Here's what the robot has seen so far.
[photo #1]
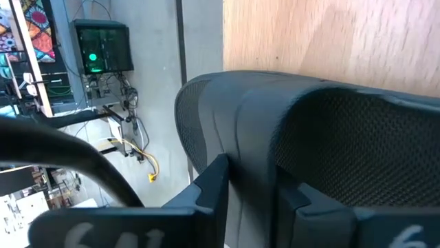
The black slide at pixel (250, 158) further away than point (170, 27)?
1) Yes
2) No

2) No

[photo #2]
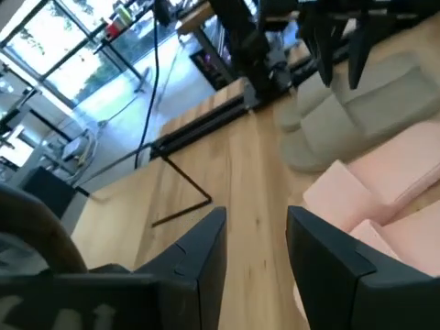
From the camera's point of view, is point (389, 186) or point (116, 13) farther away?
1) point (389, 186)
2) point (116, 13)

2) point (116, 13)

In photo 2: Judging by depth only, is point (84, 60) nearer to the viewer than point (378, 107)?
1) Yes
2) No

2) No

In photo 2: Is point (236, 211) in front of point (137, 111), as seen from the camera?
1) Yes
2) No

1) Yes

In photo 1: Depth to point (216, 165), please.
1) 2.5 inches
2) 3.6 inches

2) 3.6 inches

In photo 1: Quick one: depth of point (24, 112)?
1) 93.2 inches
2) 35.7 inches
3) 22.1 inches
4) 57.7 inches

1) 93.2 inches

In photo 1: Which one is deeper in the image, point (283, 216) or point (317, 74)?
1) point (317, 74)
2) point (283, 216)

1) point (317, 74)

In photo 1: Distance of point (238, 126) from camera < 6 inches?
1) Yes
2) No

1) Yes

